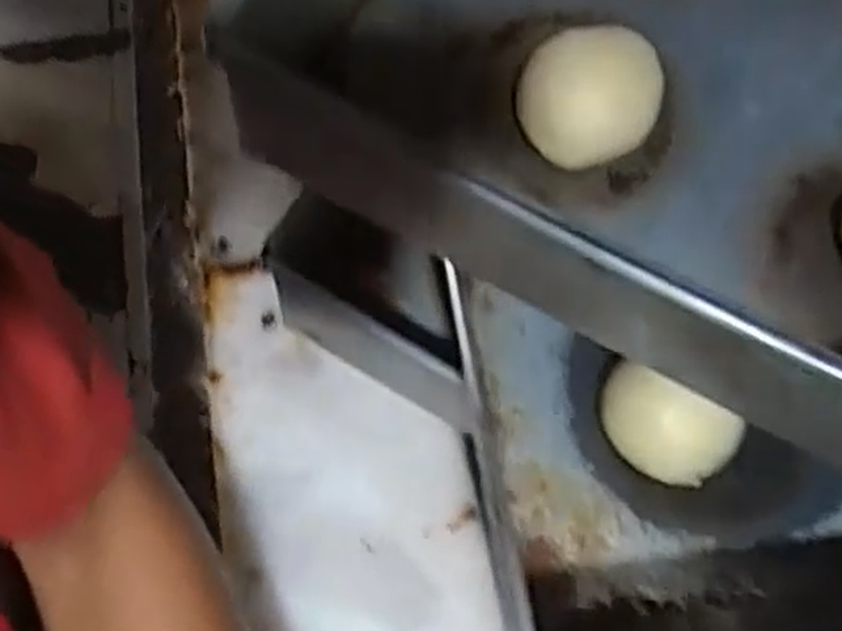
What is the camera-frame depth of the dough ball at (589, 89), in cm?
31.7
